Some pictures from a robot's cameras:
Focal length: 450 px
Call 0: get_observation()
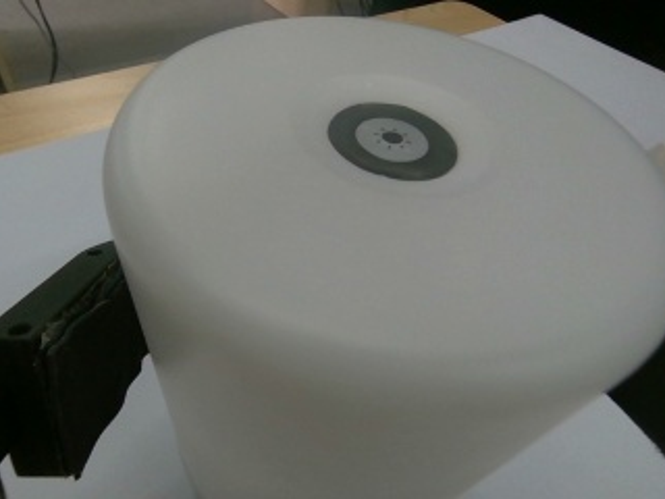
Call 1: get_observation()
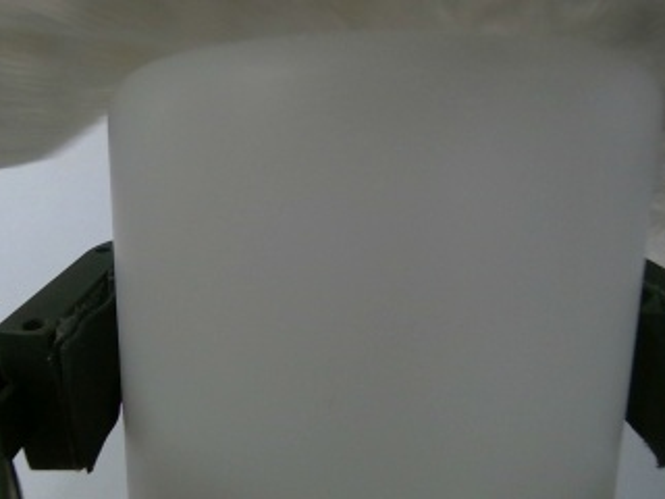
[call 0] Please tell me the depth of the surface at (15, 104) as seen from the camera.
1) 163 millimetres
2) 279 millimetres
2
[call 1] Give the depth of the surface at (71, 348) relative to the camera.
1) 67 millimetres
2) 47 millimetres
1
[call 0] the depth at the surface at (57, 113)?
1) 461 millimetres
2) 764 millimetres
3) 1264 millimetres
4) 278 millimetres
4
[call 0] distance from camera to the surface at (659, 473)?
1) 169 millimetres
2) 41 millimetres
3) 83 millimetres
1
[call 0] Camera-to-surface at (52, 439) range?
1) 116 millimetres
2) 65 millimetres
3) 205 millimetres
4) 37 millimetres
2
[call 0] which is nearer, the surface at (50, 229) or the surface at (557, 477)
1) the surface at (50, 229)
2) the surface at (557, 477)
2
